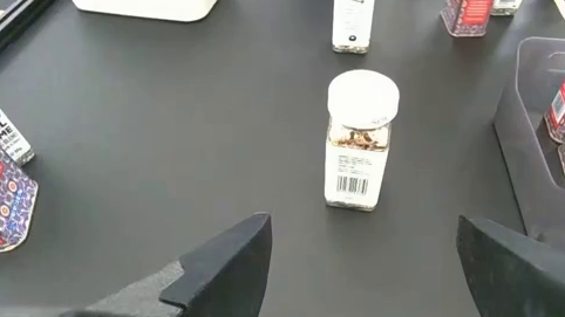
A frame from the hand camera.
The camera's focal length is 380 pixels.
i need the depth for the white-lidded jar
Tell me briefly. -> Somewhere near 24.7 centimetres.
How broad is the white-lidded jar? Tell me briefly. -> Roughly 4.2 centimetres.
